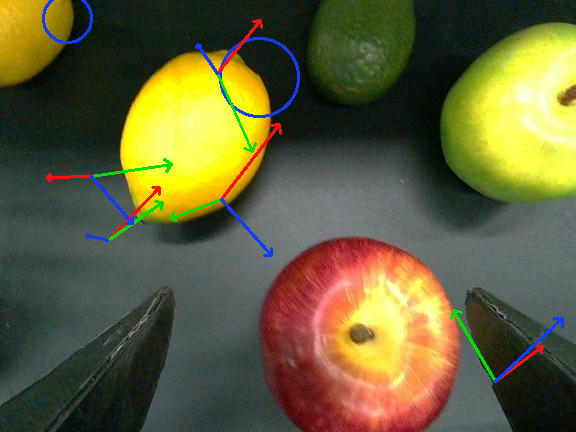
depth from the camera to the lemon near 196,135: 15 cm.
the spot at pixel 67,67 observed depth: 22 cm.
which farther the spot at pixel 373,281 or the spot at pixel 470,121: The spot at pixel 470,121.
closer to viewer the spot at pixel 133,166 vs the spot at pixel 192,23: The spot at pixel 133,166.
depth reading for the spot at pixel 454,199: 20 cm.
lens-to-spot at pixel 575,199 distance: 21 cm.
